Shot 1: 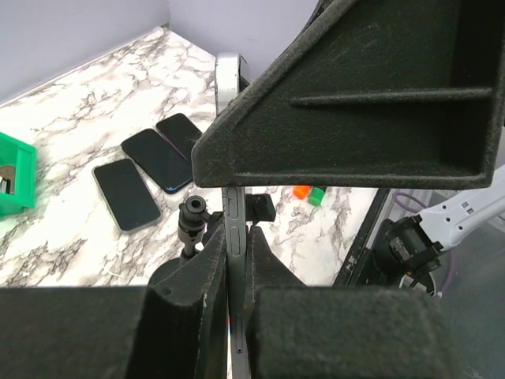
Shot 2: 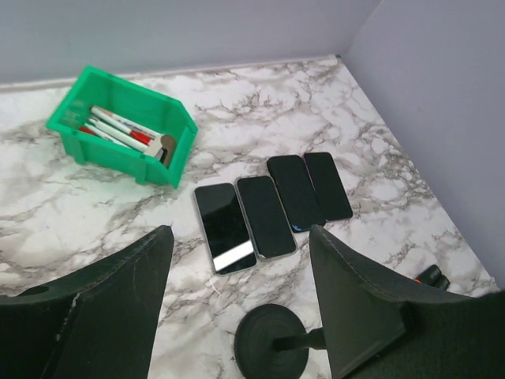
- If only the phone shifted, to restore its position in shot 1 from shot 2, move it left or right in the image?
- Left
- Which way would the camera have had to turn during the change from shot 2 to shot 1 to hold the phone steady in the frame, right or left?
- Left
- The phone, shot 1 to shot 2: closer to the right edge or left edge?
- Right edge
